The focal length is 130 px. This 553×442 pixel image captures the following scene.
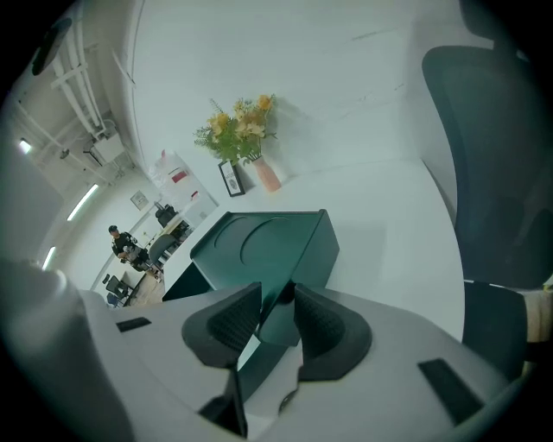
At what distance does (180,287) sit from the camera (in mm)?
214

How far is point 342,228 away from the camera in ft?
0.699

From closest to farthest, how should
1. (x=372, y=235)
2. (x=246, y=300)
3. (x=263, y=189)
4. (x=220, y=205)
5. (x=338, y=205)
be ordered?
1. (x=246, y=300)
2. (x=372, y=235)
3. (x=338, y=205)
4. (x=263, y=189)
5. (x=220, y=205)

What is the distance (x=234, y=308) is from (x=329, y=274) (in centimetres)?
12.3

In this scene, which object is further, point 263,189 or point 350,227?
point 263,189

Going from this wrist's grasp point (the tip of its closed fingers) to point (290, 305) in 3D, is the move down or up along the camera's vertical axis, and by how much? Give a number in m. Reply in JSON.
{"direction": "down", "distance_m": 0.026}

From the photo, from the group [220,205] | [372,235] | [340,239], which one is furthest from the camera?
[220,205]

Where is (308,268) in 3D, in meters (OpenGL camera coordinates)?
(0.030, -0.048, -0.120)

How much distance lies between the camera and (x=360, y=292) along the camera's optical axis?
5.08 inches

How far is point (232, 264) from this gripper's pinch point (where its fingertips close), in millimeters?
66

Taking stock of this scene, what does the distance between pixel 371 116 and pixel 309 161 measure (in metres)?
0.230

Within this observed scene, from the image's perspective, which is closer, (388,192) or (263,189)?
(388,192)

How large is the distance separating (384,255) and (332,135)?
0.328 m

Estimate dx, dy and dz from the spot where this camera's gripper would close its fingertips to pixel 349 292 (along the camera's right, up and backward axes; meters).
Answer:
(0.097, -0.038, -0.030)

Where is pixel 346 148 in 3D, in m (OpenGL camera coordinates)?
(0.195, 0.199, -0.316)

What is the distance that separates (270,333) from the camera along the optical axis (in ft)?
0.310

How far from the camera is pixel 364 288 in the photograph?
0.129m

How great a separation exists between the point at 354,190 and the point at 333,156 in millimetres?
154

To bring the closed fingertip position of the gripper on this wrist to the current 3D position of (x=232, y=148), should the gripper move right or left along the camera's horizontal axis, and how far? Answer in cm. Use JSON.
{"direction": "left", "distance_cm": 11.8}

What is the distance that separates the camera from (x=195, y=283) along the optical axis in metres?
0.233

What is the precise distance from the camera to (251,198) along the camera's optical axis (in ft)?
1.822

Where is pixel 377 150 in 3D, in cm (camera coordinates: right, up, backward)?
(26.4, 17.9, -27.0)

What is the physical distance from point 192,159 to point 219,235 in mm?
907

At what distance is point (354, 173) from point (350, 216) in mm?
161

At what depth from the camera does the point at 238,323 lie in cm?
7.1

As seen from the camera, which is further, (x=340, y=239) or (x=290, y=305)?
(x=340, y=239)

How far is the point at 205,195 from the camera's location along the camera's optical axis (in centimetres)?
108.9
